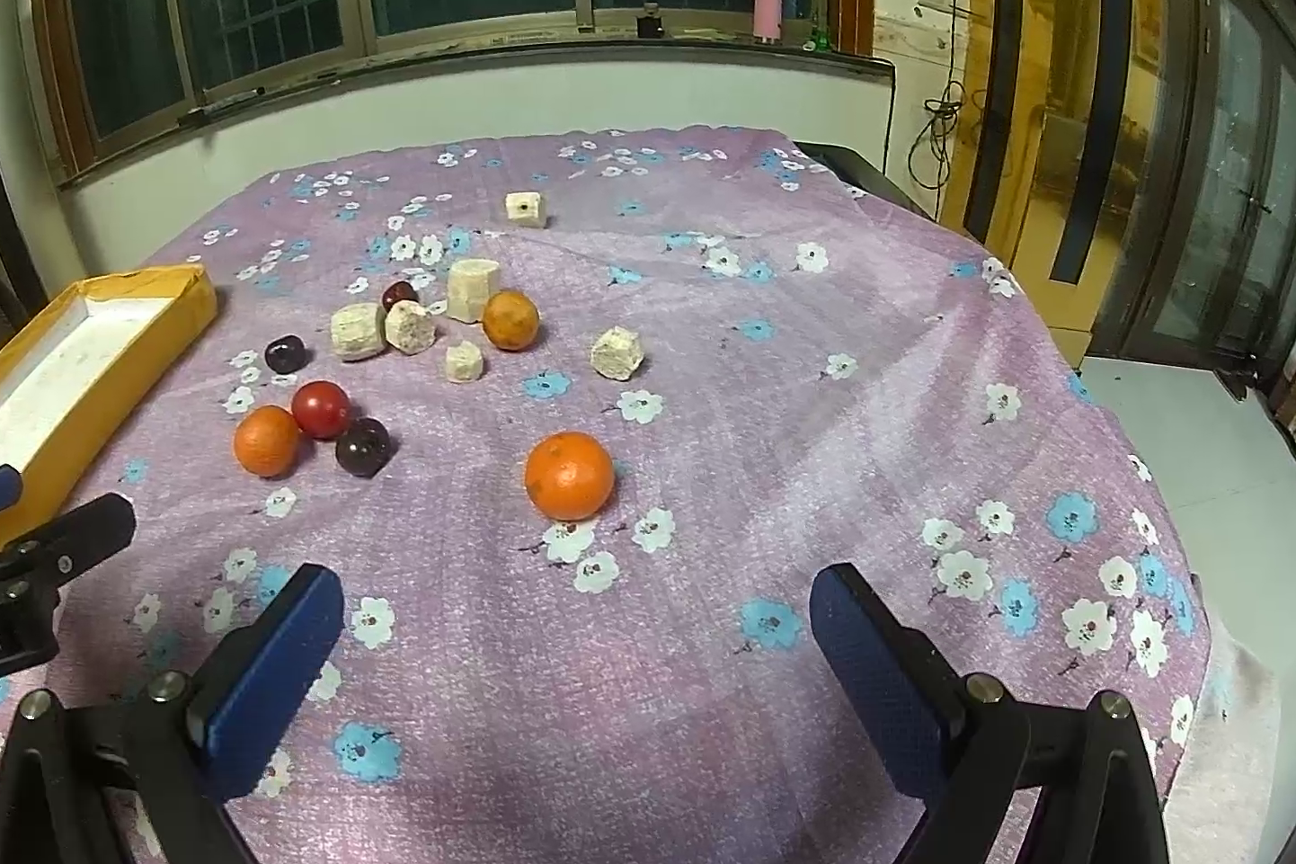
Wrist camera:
The estimated width of the orange seen at <570, 475> is 35 mm.
Looking at the lone banana chunk seen at <525, 208> and the orange seen at <570, 475>, the camera sits closer to the orange.
